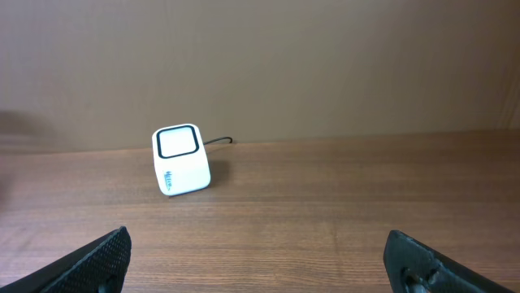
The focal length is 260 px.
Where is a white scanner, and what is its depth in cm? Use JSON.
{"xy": [181, 165], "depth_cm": 44.8}
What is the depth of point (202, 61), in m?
0.559
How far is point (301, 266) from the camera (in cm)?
30.7
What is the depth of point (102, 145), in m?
0.674
